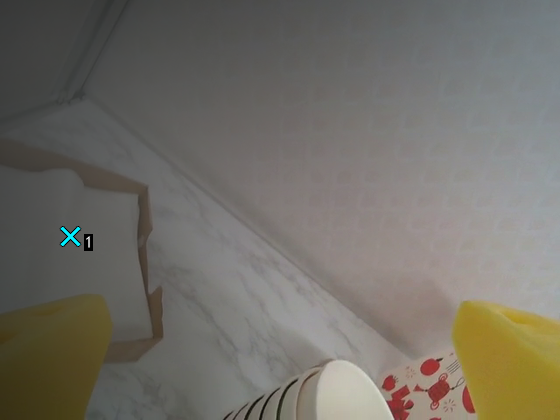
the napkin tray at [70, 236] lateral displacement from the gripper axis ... Left by 223 mm
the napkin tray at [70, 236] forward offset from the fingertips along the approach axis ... 223 mm
